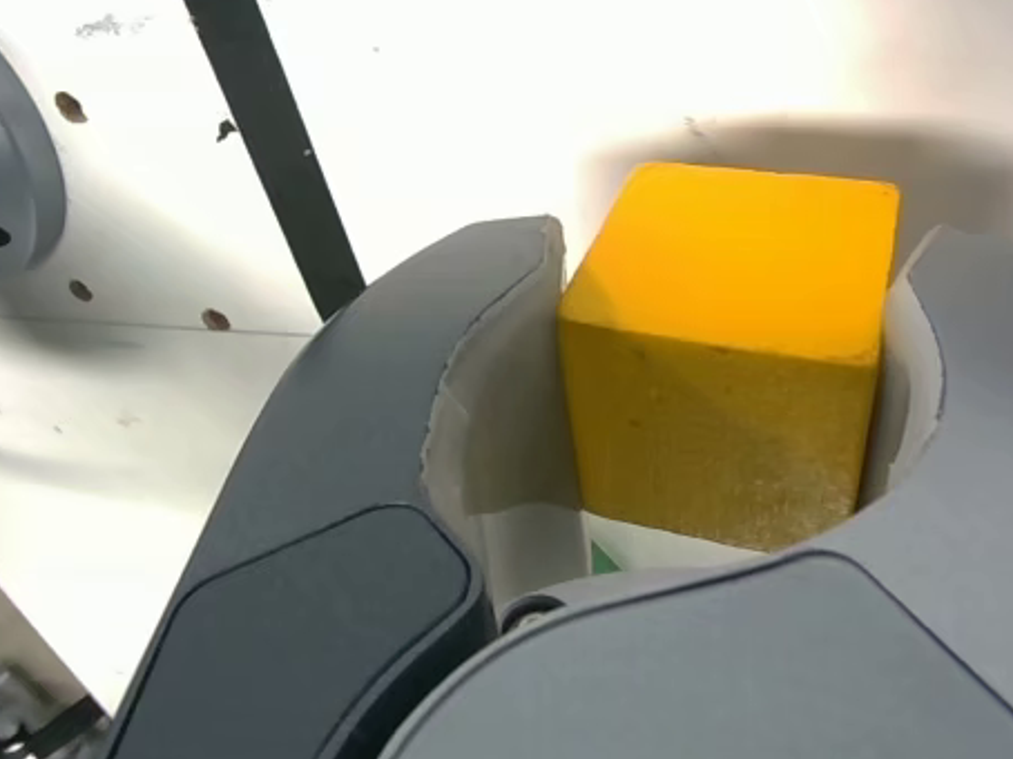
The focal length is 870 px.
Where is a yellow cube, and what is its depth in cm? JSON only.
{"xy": [744, 452], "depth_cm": 11.1}
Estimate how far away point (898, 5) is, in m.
0.150
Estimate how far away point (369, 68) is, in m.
0.192
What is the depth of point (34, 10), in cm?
21.3
